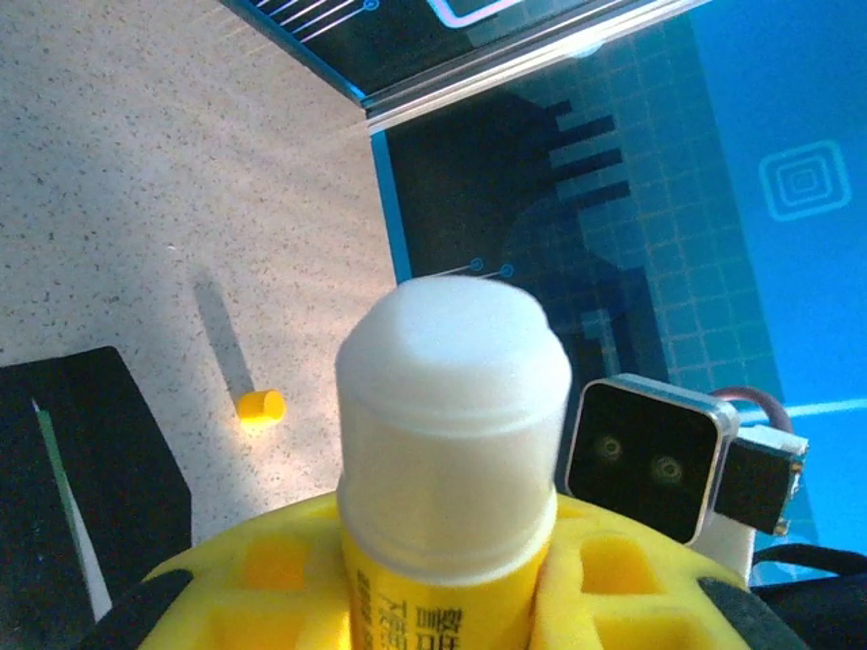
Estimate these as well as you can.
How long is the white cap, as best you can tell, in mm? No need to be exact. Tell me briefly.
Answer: 30 mm end to end.
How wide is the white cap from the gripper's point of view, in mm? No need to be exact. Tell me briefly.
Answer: Around 20 mm across.
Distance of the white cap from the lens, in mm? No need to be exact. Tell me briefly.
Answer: That's 44 mm.
